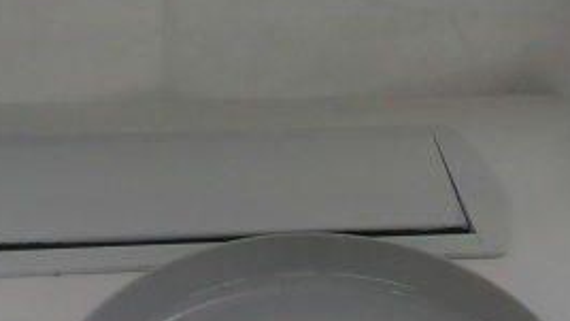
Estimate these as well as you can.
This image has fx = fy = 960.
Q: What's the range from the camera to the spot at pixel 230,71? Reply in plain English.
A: Along the camera's viewing axis, the spot at pixel 230,71 is 21.7 in out.
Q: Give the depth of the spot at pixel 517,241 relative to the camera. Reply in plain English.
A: In camera coordinates, the spot at pixel 517,241 has a depth of 17.1 in.
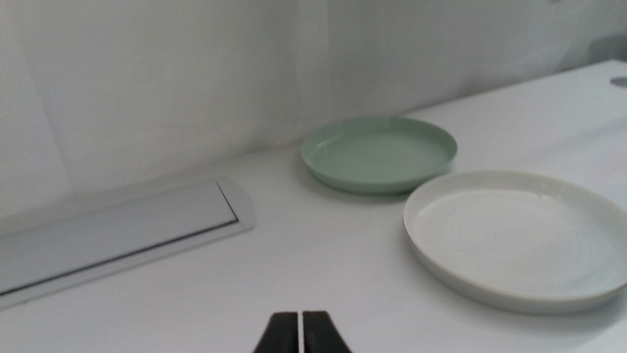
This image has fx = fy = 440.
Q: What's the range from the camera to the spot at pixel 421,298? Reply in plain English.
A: Along the camera's viewing axis, the spot at pixel 421,298 is 13.3 in out.
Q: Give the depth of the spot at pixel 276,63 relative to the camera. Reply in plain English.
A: In camera coordinates, the spot at pixel 276,63 has a depth of 20.9 in.
